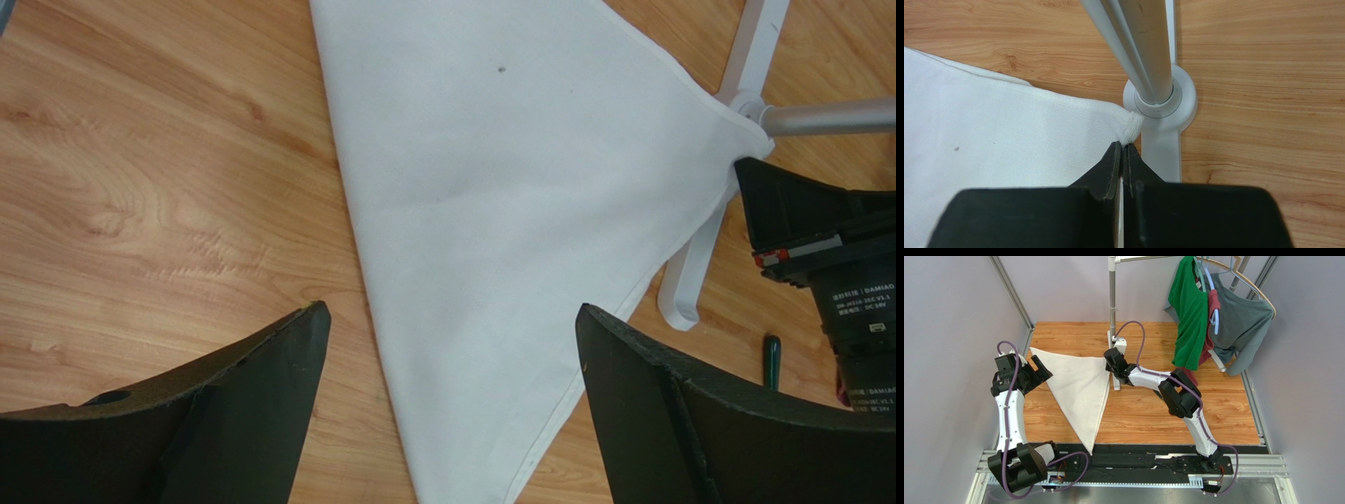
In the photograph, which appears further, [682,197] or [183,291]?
[682,197]

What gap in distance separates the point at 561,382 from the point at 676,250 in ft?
0.518

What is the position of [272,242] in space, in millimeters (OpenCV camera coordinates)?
(-114, -8, 282)

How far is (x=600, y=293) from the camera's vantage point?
0.388 m

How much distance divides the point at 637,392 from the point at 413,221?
0.231 meters

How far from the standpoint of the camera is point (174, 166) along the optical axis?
0.255m

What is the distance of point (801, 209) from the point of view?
31.8 cm

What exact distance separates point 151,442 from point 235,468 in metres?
0.028

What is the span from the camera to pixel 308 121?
0.279 meters

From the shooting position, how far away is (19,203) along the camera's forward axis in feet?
0.761

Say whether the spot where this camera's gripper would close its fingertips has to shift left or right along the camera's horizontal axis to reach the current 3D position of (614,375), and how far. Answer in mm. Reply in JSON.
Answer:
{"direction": "right", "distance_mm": 41}

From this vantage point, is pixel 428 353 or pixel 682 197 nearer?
pixel 428 353

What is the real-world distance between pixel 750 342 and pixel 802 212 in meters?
0.218

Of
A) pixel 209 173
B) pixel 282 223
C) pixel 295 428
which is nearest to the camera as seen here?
pixel 295 428

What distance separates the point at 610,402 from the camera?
11.6 cm

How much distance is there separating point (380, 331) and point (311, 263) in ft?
0.220

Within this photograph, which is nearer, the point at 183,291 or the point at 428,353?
the point at 183,291

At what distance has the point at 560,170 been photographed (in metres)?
0.350

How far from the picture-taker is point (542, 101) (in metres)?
0.334

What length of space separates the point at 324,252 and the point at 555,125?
0.629 feet

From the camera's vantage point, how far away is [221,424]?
0.081 m

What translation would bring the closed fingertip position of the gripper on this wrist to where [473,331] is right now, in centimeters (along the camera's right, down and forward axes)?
(1.5, 3.9, 19.7)

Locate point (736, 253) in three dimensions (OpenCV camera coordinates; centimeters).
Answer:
(28.1, -0.3, 45.0)

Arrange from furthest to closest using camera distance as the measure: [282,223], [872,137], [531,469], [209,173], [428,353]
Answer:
[872,137]
[531,469]
[428,353]
[282,223]
[209,173]

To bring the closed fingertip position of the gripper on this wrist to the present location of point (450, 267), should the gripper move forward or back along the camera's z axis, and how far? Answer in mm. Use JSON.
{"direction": "forward", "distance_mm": 182}

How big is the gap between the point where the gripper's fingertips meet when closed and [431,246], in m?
0.176

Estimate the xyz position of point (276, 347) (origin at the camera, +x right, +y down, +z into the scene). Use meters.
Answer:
(-0.041, 0.021, 0.105)
